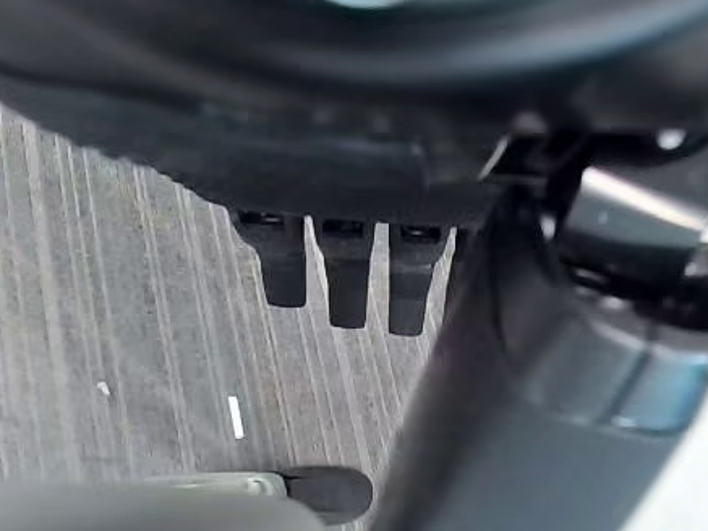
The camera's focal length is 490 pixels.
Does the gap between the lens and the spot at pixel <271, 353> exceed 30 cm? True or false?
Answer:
true
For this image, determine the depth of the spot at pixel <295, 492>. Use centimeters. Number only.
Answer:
52.4
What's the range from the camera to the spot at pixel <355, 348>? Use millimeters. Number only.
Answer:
589
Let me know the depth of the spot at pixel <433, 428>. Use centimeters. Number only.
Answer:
6.1
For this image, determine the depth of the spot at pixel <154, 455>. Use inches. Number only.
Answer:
20.3
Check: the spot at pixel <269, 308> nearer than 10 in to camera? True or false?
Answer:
false
